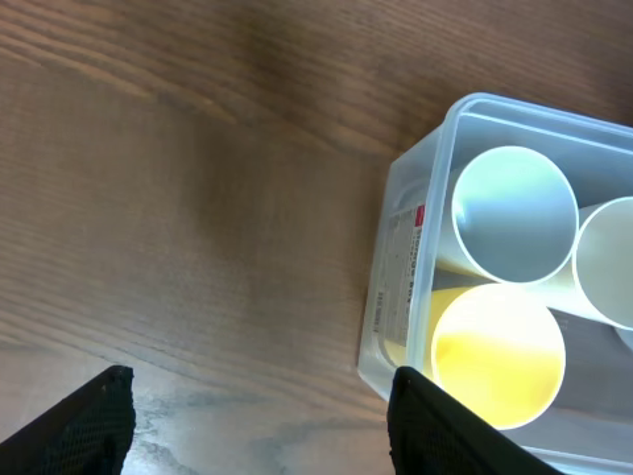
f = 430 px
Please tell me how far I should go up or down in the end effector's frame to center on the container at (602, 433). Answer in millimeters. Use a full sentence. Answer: The TCP, moving up or down in the end effector's frame to center on the container at (602, 433), needs to go 203 mm down.
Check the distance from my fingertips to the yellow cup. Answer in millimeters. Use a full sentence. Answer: From the end effector fingertips to the yellow cup it is 205 mm.
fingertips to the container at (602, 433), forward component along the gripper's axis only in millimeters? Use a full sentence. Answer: The approach-axis offset between the TCP and the container at (602, 433) is 154 mm.
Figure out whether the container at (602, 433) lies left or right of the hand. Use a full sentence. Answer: The container at (602, 433) lies to the gripper's right.
